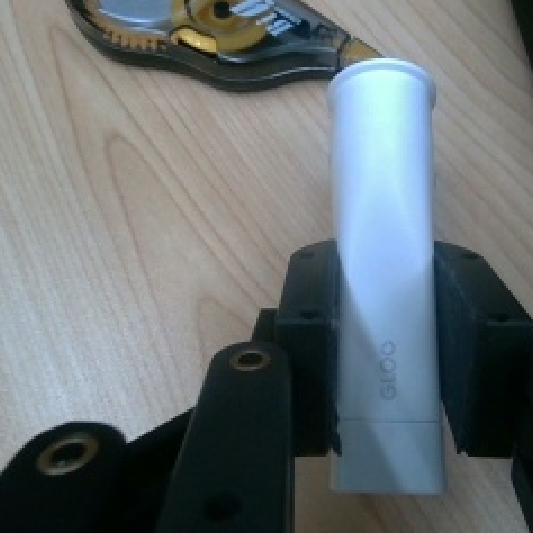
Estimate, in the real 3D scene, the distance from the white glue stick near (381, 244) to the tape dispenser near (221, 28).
~0.092 m.
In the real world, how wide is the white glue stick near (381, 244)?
~0.018 m.
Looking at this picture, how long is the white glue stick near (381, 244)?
~0.082 m.
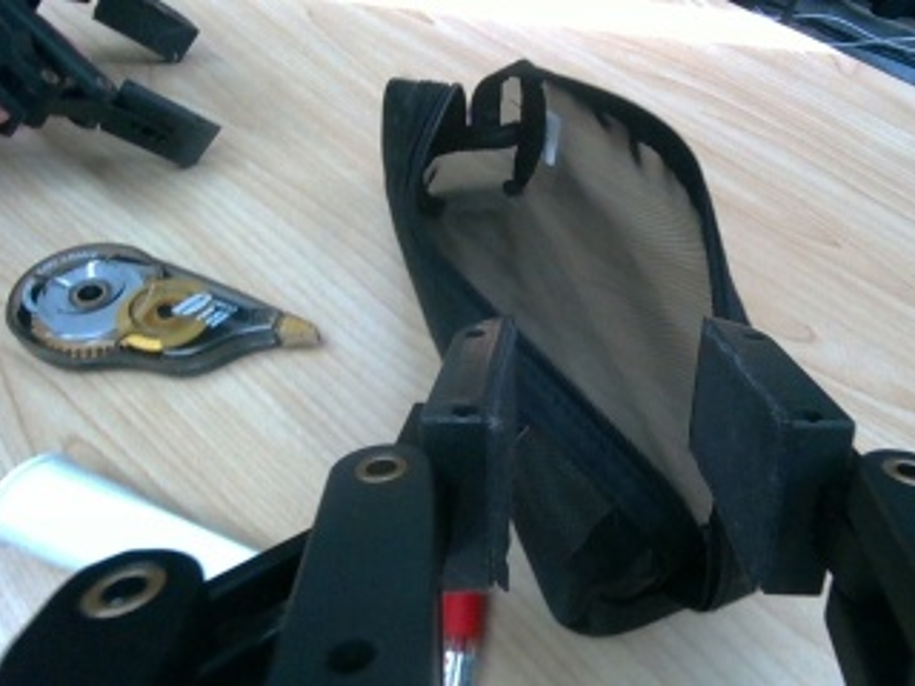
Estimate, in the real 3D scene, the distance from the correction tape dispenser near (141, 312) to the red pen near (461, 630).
~0.153 m.
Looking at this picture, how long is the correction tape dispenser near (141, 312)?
~0.095 m.
